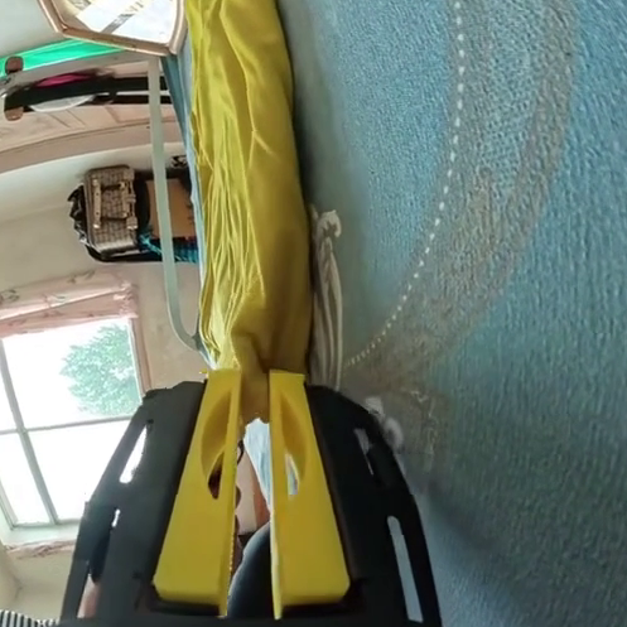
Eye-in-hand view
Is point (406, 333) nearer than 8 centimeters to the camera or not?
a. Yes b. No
b
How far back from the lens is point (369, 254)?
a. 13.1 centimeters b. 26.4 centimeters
a
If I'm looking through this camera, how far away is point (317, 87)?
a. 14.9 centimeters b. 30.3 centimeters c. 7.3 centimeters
a
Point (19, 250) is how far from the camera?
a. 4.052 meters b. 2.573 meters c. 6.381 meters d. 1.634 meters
b
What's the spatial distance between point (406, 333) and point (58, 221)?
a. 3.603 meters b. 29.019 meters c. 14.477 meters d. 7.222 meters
a
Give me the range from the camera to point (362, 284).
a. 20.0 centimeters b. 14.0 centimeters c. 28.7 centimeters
b
